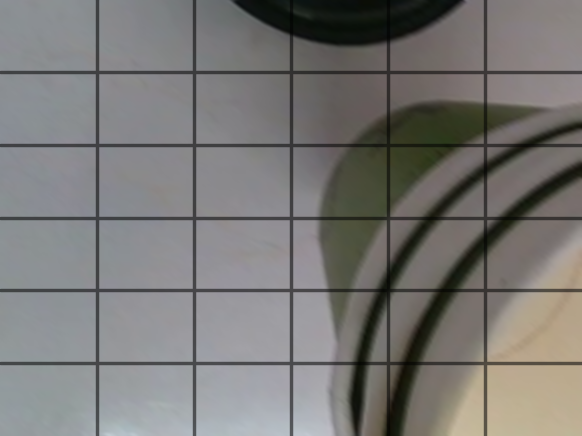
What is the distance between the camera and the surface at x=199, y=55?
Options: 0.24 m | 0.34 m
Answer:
0.24 m
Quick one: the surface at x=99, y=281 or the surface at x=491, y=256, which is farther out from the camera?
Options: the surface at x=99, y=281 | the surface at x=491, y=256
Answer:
the surface at x=99, y=281
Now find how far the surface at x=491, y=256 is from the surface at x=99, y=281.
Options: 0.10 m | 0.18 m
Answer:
0.18 m
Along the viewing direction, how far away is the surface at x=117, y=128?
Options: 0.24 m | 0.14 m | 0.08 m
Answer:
0.24 m
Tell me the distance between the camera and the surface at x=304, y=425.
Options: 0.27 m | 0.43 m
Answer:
0.27 m
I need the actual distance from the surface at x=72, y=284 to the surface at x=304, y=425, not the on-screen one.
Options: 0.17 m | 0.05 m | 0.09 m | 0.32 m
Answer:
0.09 m
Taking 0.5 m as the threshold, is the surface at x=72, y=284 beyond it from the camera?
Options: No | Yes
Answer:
No
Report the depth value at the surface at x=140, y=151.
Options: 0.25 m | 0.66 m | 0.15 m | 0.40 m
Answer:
0.25 m
